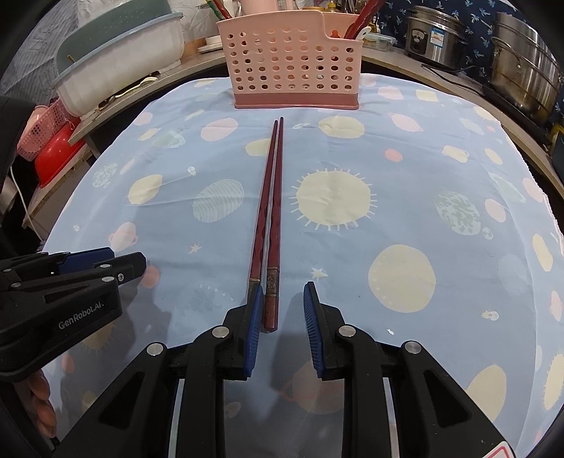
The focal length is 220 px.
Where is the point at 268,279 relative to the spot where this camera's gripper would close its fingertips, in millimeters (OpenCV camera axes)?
(-11, -9, 7)

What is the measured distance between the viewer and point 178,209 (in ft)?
0.602

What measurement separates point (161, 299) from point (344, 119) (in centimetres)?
26.8

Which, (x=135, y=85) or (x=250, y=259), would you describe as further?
(x=135, y=85)

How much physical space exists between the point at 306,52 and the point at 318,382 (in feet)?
1.066

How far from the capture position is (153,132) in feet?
0.928

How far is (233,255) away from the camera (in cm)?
15.3

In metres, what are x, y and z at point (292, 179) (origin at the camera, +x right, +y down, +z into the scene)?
(0.008, -0.050, 0.187)

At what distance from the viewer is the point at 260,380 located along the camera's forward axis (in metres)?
0.105

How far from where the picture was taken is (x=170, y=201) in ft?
0.626

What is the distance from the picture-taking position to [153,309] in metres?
0.134

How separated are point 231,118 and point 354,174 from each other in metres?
0.190

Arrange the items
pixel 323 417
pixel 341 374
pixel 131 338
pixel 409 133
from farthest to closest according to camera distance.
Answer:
pixel 409 133 → pixel 131 338 → pixel 323 417 → pixel 341 374

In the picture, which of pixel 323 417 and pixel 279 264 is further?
pixel 279 264

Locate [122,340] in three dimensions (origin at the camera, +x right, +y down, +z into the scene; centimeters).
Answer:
(-12.4, 8.0, 11.9)

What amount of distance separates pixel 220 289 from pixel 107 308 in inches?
3.09

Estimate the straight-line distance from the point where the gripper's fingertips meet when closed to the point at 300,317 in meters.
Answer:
0.016

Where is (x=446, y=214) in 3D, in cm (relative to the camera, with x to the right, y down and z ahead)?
(14.0, -2.0, 15.1)

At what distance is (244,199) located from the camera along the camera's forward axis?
0.180 metres

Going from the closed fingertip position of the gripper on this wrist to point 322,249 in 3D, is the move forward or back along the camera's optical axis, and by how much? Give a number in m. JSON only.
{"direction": "forward", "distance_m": 0.019}

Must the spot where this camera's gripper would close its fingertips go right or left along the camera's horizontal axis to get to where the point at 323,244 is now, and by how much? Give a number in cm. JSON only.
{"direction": "right", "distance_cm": 2.6}

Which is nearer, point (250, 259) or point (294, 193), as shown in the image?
point (250, 259)

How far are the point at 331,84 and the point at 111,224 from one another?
1.049ft

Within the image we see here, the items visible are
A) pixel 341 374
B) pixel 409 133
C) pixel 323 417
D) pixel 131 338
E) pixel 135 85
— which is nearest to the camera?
pixel 341 374

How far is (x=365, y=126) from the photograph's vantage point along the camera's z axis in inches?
8.81

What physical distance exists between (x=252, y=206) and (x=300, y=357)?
11.9 centimetres

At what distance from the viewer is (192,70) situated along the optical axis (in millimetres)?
370
